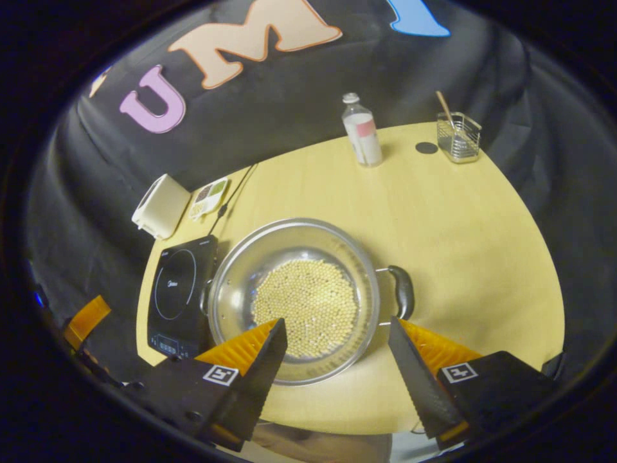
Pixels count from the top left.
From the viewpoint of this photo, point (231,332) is 31 cm away.
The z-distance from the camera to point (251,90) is 41 cm.
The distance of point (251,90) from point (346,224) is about 47 cm.
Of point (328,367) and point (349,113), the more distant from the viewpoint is point (349,113).
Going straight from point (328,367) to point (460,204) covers 39 cm.
